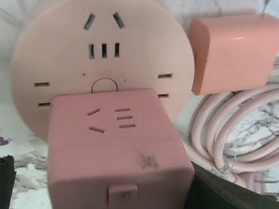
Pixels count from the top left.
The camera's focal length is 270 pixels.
how much to nudge the hand left or right for the pink cube plug at <116, 160>
Tell me briefly.
=> 0.4 inches to the right, approximately.
Is the round socket at <102, 45> still farther away than 2 inches along the line the tool tip is pointing? (Y/N)
=> N.
Please check if the fingers are aligned to the round socket at <102, 45> within 1 inch. (Y/N)
=> N.
